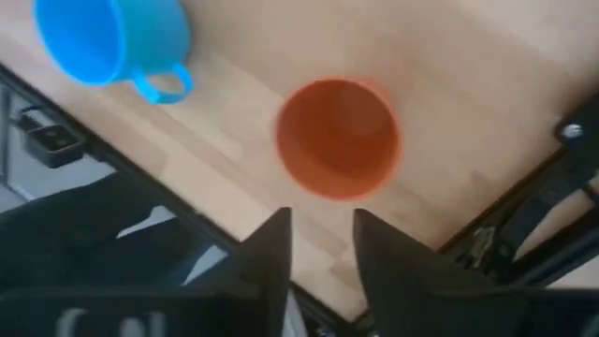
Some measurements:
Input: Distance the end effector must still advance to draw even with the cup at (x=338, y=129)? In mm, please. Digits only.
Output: 166
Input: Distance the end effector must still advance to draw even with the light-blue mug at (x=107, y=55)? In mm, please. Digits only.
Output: 171
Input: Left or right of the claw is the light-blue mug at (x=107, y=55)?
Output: left
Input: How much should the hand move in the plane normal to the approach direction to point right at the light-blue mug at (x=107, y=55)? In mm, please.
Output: left: 170; up: 56
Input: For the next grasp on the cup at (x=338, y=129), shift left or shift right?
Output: right
